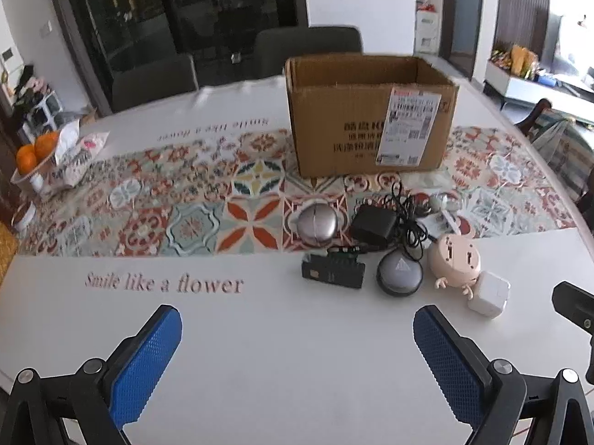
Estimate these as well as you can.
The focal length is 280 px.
Q1. Turn the image upside down: which of the white charger or the black adapter would now appear higher?
(a) the black adapter (b) the white charger
A1. (b) the white charger

Q2. Counting the pink toy and the black block at pixel <333, 272>, how many lie further right in the image than the black block at pixel <333, 272>: one or none?
(a) one (b) none
A2. (a) one

Q3. Suppose the robot is aiming for the white charger but is positioned above the black block at pixel <333, 272> by mistake. To fix this, should it move right or left?
(a) left (b) right
A3. (b) right

Q4. Coming at the grey puck from the same side as the white charger: is that the right or left in the camera image?
(a) right (b) left
A4. (a) right

Q5. Which half of the frame is the worse place to drop a tool that must not touch the pink toy, right or left?
(a) right (b) left
A5. (a) right

